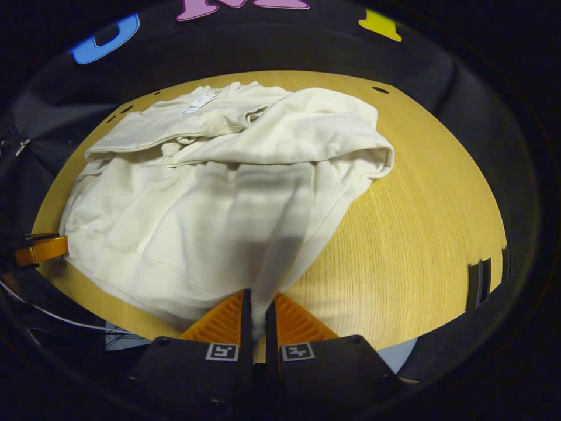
The spot at pixel <356, 200> lies at roughly 19 centimeters from the camera.
Along the camera's viewing axis, the spot at pixel <188, 293> is 12 centimeters out.
When the spot at pixel <214, 170> and the sweatshirt seen at <216, 216> are compared by distance to the camera, the closer is the sweatshirt seen at <216, 216>.
Between the spot at pixel <217, 112> and the spot at pixel <172, 312>, the lens is nearest to the spot at pixel <172, 312>.
The camera is separated from the spot at pixel <345, 130> by 19 centimeters.
The spot at pixel <248, 103> sits 31 centimeters from the camera.
The 3D distance between the spot at pixel <188, 293> and the sweatshirt seen at <216, 216> comes to 8 centimeters.
